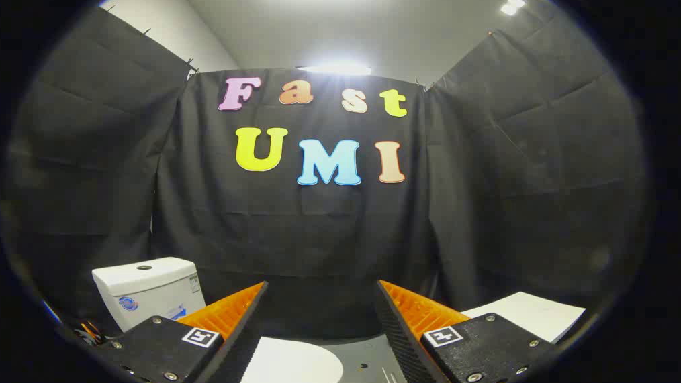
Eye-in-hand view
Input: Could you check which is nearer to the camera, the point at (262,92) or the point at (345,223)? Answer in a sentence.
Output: The point at (345,223) is the nearer one.
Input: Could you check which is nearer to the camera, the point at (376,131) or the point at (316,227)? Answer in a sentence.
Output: The point at (316,227) is the nearer one.
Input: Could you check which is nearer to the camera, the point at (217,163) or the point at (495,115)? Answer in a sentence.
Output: The point at (495,115) is the nearer one.
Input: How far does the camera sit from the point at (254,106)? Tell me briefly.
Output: 1.30 meters, roughly.
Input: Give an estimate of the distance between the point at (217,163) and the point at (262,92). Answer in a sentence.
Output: The distance is about 0.68 meters.
